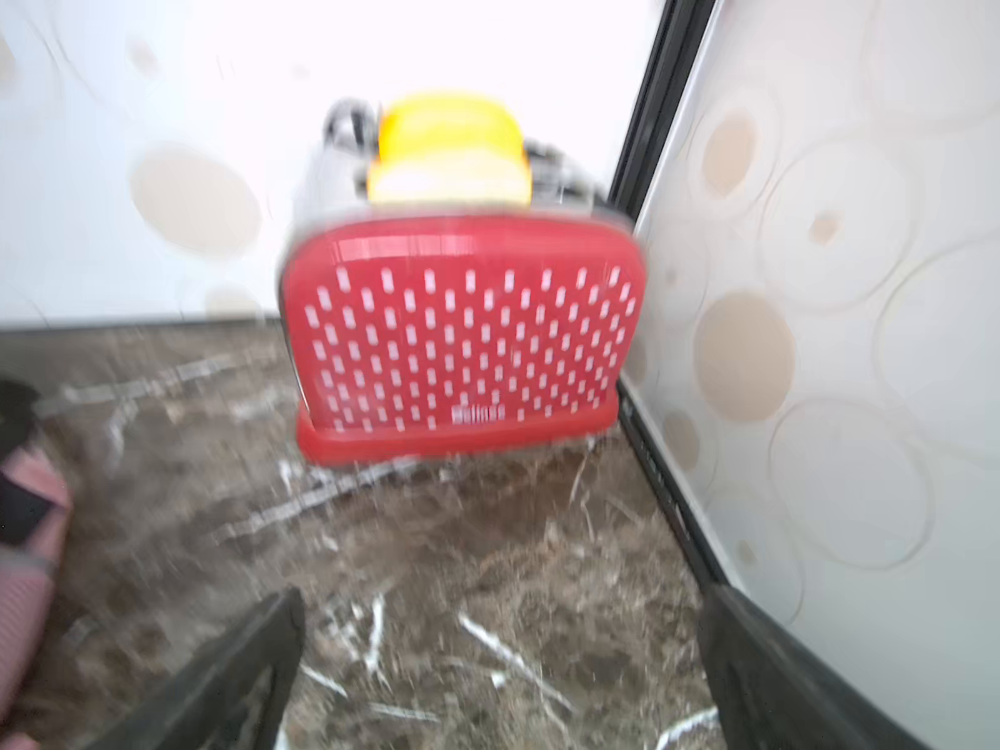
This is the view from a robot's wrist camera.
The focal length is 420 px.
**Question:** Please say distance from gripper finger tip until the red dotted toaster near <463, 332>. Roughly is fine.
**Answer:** about 0.20 metres

